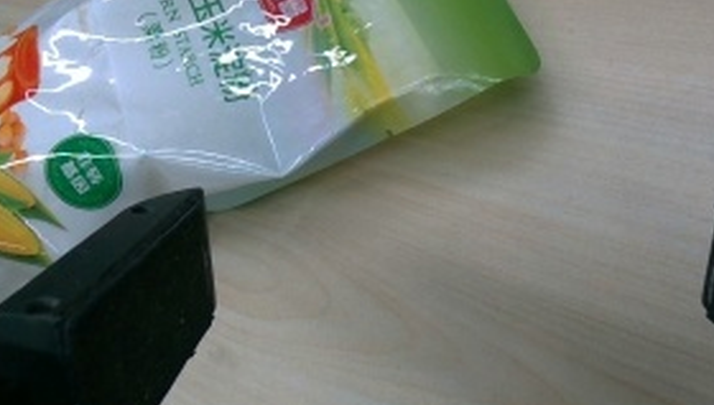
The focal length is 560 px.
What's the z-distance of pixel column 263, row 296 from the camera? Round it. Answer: 19 centimeters
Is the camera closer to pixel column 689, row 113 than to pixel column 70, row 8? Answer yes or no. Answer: yes
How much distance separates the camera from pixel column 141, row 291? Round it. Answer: 8 centimeters
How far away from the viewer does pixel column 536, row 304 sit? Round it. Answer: 15 centimeters
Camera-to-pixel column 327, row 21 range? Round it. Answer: 18 centimeters
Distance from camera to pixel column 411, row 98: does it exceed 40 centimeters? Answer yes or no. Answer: no
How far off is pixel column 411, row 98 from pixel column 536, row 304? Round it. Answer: 7 centimeters
